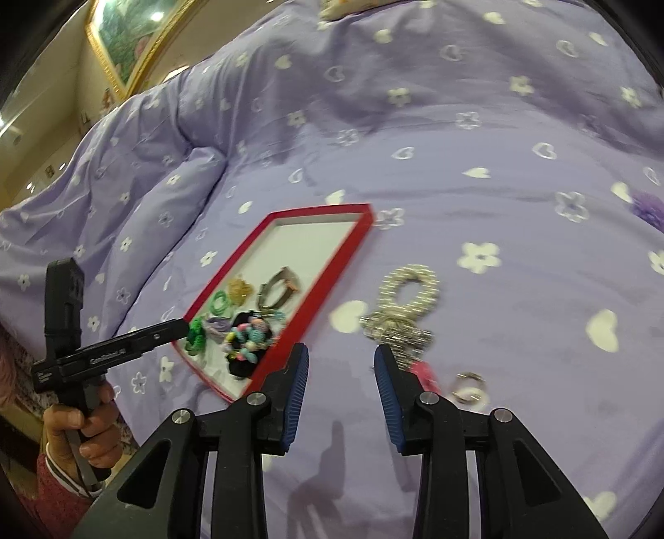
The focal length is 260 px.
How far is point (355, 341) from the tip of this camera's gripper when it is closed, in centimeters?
9.9

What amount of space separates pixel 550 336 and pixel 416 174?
0.293 m

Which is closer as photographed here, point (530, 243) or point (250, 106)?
point (530, 243)

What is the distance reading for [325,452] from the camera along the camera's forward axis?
0.522ft

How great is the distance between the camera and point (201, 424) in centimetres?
6.8

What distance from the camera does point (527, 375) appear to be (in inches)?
5.44

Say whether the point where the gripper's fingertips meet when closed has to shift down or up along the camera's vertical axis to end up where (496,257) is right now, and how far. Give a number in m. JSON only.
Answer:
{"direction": "up", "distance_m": 0.063}

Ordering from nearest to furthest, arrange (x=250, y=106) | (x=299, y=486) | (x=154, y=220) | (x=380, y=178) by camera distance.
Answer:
1. (x=299, y=486)
2. (x=380, y=178)
3. (x=250, y=106)
4. (x=154, y=220)

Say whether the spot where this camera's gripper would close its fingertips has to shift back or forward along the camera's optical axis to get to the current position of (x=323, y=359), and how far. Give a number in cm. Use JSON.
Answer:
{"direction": "forward", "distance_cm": 9.4}

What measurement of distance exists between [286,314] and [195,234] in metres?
0.487

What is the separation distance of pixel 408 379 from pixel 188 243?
67.4 cm

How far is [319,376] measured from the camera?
0.213m

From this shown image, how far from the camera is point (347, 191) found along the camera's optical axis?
0.421 m

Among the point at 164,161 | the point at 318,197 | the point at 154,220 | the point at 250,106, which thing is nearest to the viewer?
the point at 318,197

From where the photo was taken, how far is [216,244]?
508 millimetres

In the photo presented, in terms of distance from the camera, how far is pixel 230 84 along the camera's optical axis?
0.487 meters

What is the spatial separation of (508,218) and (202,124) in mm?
878

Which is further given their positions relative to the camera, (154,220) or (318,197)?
(154,220)

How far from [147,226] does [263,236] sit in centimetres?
42.5

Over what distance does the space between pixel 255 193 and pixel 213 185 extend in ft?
0.857

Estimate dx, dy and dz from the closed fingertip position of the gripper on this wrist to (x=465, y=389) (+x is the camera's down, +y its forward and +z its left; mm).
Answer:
(38, 26, -90)

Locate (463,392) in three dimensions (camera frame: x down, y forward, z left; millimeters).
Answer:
(77, 154, -90)

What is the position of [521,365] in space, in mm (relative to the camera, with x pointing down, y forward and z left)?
(60, 145, -135)

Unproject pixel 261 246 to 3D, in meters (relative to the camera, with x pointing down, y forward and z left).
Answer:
(-0.065, 0.427, 0.131)

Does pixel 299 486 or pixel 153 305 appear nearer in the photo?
pixel 299 486

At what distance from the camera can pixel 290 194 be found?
49.4cm

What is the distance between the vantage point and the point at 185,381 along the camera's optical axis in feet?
0.889
